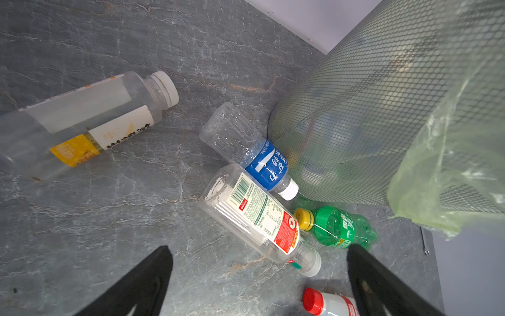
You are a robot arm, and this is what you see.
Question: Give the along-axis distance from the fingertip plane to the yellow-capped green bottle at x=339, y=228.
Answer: Approx. 5.6 inches.

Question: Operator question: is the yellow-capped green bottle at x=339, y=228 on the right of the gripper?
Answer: Yes.

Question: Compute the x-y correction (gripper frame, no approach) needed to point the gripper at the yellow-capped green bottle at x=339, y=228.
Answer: 5.3 inches right, 5.4 inches down.

